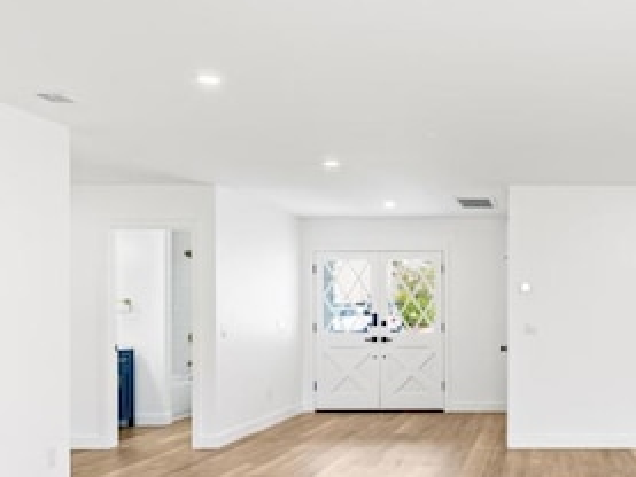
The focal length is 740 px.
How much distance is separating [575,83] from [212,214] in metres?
4.41

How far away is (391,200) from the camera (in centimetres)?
817

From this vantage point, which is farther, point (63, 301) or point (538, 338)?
point (538, 338)

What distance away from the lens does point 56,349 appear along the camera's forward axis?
5.25m

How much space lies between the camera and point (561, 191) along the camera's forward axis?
684cm

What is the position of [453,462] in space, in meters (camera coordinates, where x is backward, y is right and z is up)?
(-6.20, 1.18, -1.96)

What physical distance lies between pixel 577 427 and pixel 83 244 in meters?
5.08

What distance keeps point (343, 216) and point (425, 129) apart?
193 inches

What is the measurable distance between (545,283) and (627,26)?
407 centimetres

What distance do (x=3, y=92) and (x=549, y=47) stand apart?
3.08 meters

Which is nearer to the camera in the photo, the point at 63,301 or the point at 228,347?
the point at 63,301

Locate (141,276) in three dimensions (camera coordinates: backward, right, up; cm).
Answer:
(-924, -197, -48)

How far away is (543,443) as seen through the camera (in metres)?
6.62

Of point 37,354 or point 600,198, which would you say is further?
point 600,198

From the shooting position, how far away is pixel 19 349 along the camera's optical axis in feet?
16.2

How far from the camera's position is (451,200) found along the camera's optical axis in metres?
7.98

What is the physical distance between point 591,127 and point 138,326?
616 cm

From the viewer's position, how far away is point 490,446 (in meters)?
6.87

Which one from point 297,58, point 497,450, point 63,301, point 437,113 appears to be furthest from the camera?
point 497,450

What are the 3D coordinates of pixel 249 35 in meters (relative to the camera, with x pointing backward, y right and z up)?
(-3.52, -0.27, 0.89)

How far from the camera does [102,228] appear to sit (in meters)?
7.78

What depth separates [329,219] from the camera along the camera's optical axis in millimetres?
9978

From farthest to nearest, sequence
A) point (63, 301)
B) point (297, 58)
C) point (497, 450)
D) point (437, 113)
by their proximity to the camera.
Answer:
point (497, 450) > point (63, 301) > point (437, 113) > point (297, 58)
